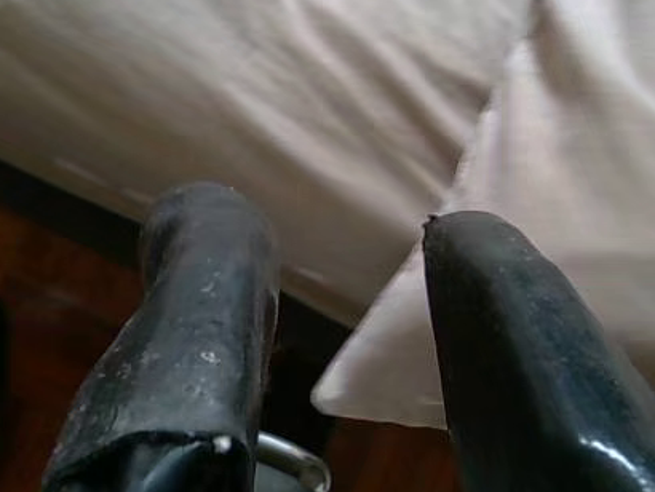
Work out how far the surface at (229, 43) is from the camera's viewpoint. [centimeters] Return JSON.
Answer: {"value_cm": 25.2}
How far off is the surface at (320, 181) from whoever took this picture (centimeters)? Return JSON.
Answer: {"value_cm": 25.9}
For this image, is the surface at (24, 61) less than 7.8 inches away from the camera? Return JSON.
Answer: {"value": false}
